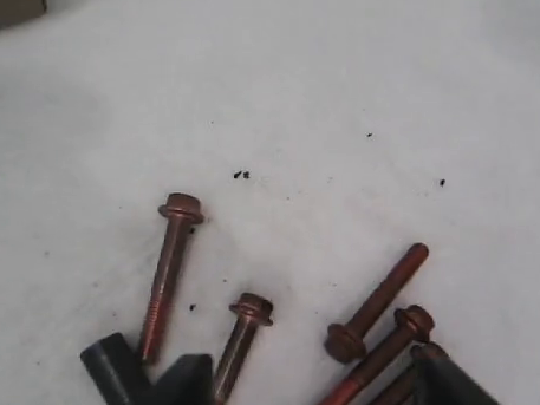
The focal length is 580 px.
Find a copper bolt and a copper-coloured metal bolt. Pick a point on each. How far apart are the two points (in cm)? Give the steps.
Copper bolt: pixel (181, 210), depth ≈ 25.4 cm
Copper-coloured metal bolt: pixel (415, 321), depth ≈ 27.0 cm
Offset in the image plane ≈ 11.6 cm
Depth offset = 27.0 − 25.4 = 1.6 cm
Distance = √(offset in the image plane² + depth offset²) = √(11.6² + 1.6²) = 11.7 cm
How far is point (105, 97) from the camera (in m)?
0.276
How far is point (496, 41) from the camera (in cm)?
36.0
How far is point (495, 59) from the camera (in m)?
0.355
